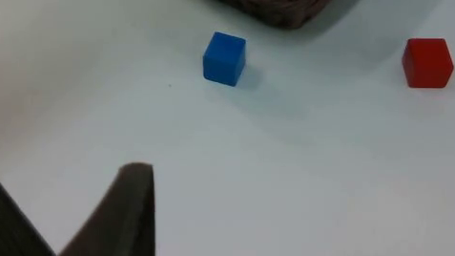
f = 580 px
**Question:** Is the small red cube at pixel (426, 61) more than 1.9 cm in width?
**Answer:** Yes.

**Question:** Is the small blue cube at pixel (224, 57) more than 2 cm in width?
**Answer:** Yes.

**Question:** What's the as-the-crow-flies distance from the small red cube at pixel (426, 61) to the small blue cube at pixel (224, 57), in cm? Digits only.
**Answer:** 15.5

